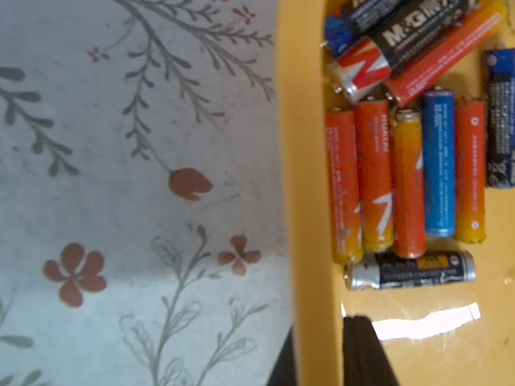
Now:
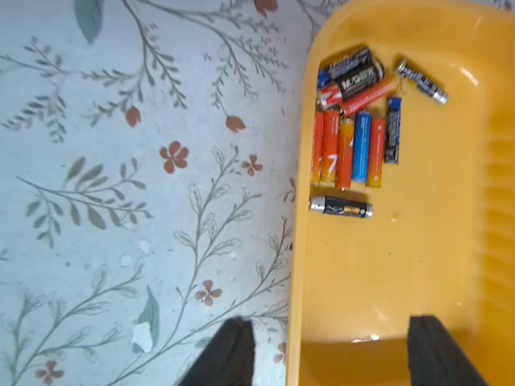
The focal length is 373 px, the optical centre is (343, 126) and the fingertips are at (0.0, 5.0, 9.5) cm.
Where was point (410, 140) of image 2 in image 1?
out of view
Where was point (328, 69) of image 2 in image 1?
[350, 11]
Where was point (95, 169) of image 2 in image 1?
out of view
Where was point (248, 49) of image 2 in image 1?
[186, 19]
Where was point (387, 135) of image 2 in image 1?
[490, 132]
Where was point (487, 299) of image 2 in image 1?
out of view
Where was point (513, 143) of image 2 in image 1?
out of view
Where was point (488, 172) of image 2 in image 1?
out of view
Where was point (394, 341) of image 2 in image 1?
out of view
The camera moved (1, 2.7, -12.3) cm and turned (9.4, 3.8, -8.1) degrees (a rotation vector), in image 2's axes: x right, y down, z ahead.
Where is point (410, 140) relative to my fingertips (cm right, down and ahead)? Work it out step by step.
In image 1: out of view, so can't triangulate
Depth ≈ 25.2 cm
Right of the camera = (x - centre x) * depth / focal length = (410 - 343) * 25.2 / 373 = 4.5 cm
Down from the camera = (y - centre y) * depth / focal length = (140 - 126) * 25.2 / 373 = 0.9 cm
Offset = (right, down, depth) - fingertips = (4.5, 0.9, 25.2) - (0.0, 5.0, 9.5) = (4.5, -4.1, 15.7) cm
If I closed now, would that point be between the fingertips? no
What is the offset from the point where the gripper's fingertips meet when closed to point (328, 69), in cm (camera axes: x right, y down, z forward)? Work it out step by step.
In image 1: (350, 11)
Lens distortion: small
With the camera's turn undone = (350, 11) rotated by (-9.4, -3.8, 8.1) degrees = (337, 76)
Parallax in x = 337 - 328 = 9 px, too small to triangulate
Depth ≈ 23.0 cm
Right of the camera ≈ -0.9 cm
Down from the camera ≈ -3.3 cm
Offset = (right, down, depth) - fingertips = (-0.9, -3.3, 23.0) - (0.0, 5.0, 9.5) = (-0.9, -8.3, 13.5) cm
If I closed now, would that point be between the fingertips? no
